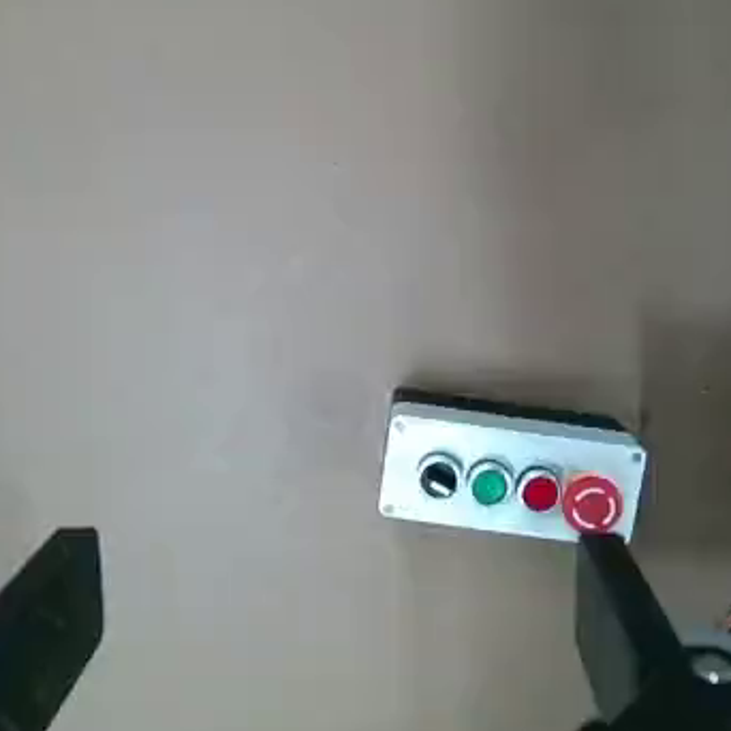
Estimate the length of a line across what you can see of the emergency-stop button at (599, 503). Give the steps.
Actual span ≈ 3.7 cm
Endpoints: (563, 503), (620, 503)
Span in the image = 620 - 563 = 57 px
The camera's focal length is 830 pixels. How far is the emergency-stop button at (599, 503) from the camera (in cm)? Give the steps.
Distance from the camera = focal length * actual span / span in the image = 830 * 3.7 / 57 = 53.9 cm
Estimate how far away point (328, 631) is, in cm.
63.7
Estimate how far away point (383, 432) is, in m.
0.61
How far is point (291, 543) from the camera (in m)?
0.63
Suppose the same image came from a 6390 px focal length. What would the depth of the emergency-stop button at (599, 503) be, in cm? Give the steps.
Distance from the camera = focal length * actual span / span in the image = 6390 * 3.7 / 57 = 414.8 cm
